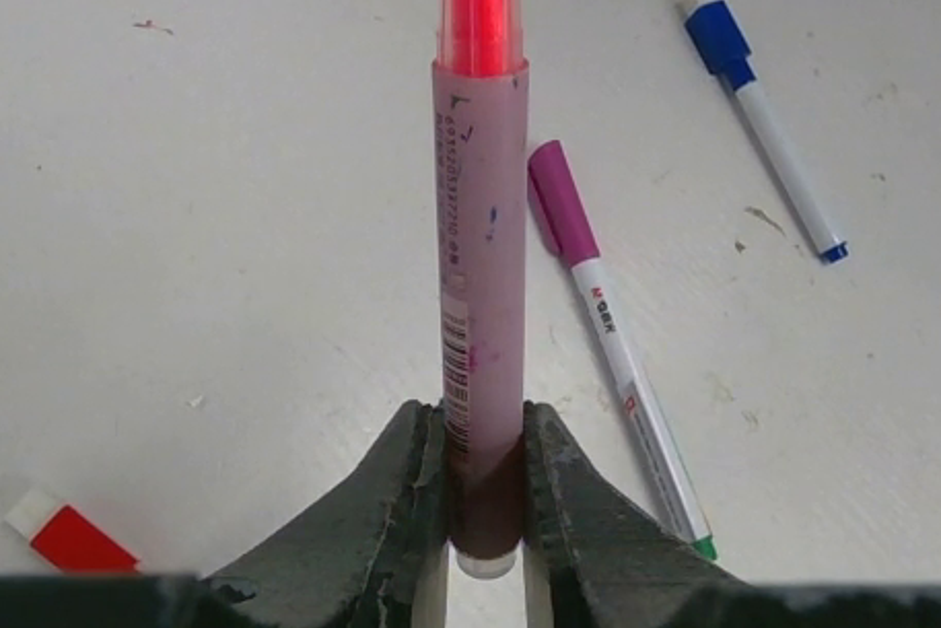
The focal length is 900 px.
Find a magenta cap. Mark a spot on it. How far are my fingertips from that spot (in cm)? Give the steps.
Where the fingertips would meet: pixel (488, 423), depth ≈ 14.9 cm
Magenta cap: pixel (554, 200), depth ≈ 28.4 cm
Ahead = object depth - fingertip depth = 28.4 - 14.9 = 13.5 cm
Right of the fingertips ≈ 2.0 cm
Down from the fingertips ≈ -5.4 cm
Straight-line distance = √(ahead² + right² + down²) = √(13.5² + 2.0² + (-5.4)²) = 14.7 cm
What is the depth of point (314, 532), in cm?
9.0
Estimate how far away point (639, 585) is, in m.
0.075
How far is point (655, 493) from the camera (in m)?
0.273
